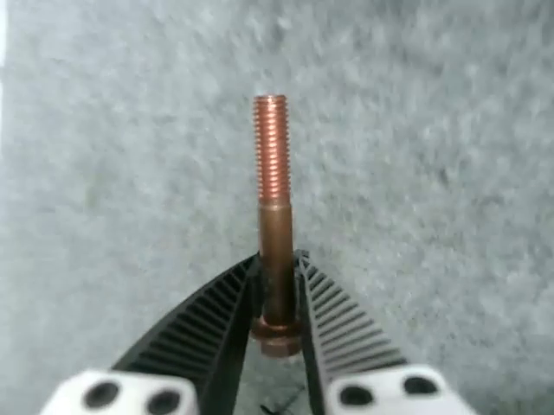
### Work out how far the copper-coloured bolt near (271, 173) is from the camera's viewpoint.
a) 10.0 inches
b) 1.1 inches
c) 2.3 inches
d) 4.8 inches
d

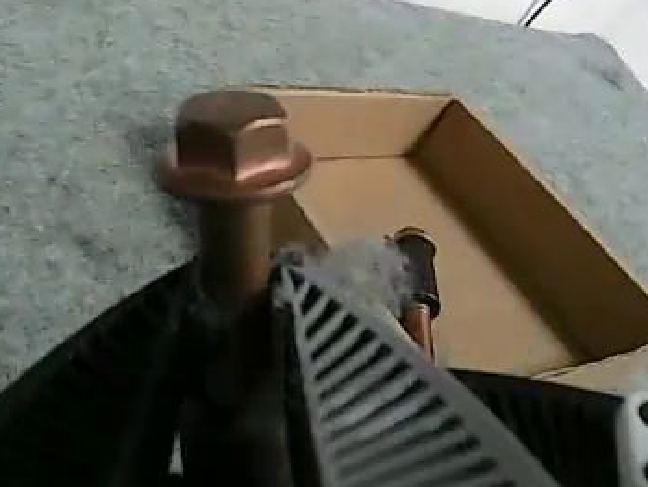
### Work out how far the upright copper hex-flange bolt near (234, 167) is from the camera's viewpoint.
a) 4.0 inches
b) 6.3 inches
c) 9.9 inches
a

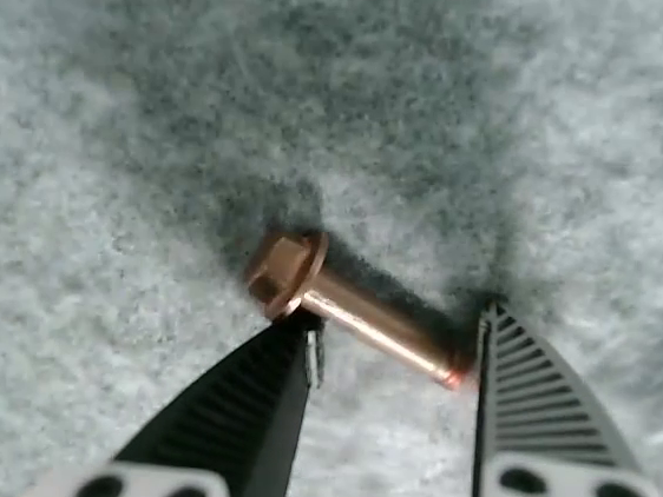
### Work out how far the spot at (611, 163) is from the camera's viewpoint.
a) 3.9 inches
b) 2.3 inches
a

